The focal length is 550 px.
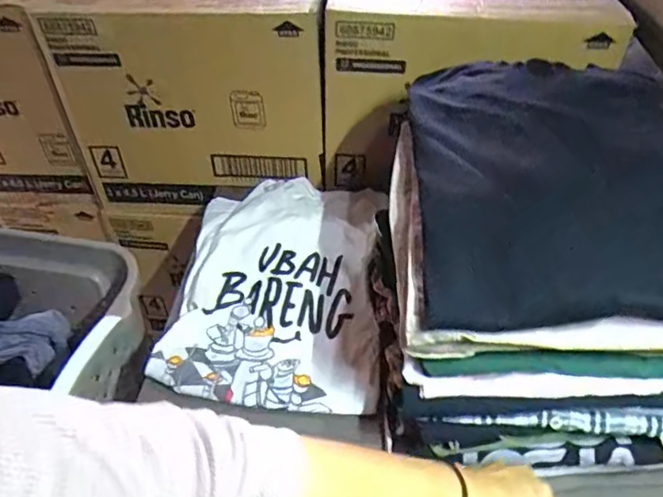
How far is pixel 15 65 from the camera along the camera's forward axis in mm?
806

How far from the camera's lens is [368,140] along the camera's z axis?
838 mm

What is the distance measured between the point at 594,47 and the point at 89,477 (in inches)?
29.14

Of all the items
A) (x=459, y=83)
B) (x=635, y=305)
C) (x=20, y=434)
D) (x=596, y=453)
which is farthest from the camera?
(x=459, y=83)

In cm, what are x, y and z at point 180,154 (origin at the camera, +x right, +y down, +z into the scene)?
(-28.9, -18.1, 107.3)

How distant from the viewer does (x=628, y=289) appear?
1.289 feet

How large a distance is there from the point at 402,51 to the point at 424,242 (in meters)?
0.374

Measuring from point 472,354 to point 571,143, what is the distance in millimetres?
212

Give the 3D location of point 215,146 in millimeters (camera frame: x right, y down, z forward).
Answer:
(-219, -195, 1058)

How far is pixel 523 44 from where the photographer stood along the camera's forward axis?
0.729m

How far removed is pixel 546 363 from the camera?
44.8 centimetres

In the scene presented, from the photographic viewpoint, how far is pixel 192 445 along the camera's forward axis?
0.937ft

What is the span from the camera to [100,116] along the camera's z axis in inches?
35.60

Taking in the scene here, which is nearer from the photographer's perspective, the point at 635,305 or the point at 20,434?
the point at 20,434

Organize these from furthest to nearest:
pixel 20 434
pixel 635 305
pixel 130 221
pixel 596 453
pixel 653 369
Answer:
pixel 130 221
pixel 596 453
pixel 653 369
pixel 635 305
pixel 20 434

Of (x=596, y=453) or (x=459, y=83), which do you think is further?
(x=459, y=83)

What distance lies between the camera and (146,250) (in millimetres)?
1037

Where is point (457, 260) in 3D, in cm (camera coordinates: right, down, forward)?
(10.1, 1.0, 44.1)

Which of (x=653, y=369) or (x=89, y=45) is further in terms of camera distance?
(x=89, y=45)

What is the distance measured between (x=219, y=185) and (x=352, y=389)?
0.455 metres

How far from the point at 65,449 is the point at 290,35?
0.644 m

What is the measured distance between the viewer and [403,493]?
0.371m

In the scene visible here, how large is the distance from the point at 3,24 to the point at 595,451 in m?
0.897
